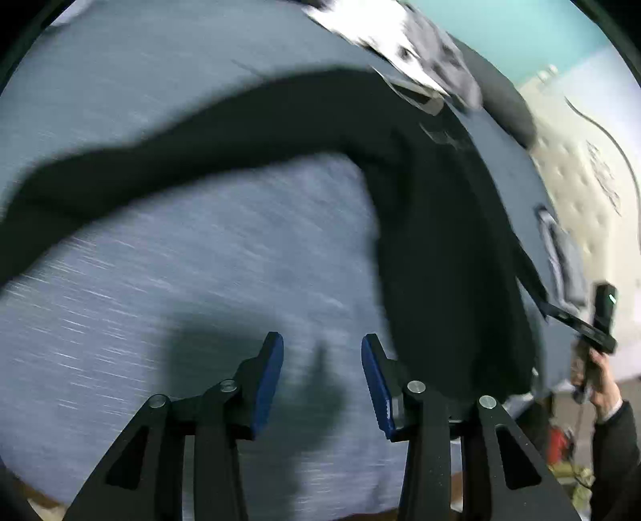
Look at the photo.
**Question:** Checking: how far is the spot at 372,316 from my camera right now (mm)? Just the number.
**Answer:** 224

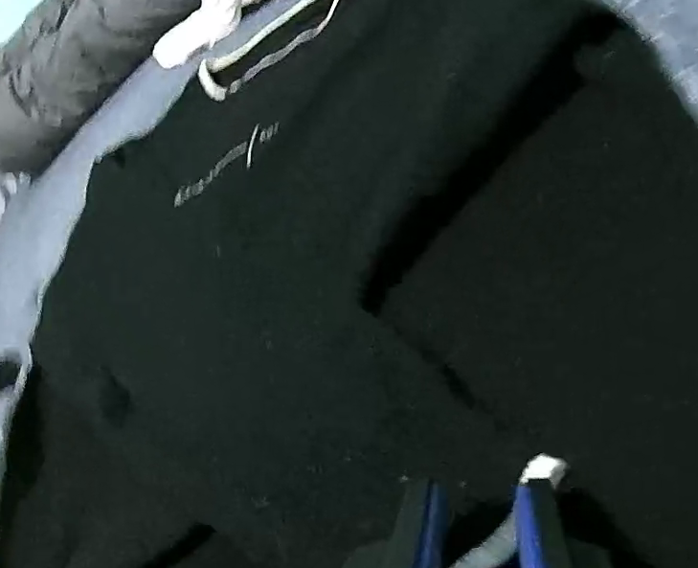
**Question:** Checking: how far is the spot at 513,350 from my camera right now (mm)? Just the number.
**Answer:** 152

